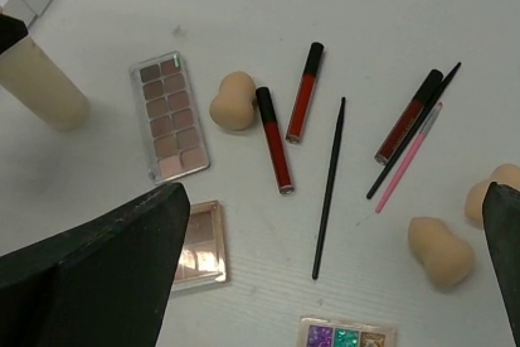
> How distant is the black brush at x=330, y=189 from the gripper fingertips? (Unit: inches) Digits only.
10.6
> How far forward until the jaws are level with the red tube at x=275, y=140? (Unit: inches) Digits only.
7.5
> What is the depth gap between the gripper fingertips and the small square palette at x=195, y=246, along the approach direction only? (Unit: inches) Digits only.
4.0
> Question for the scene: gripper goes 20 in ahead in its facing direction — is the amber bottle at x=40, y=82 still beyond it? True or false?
false
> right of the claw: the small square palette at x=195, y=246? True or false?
false
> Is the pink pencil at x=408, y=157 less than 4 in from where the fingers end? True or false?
false
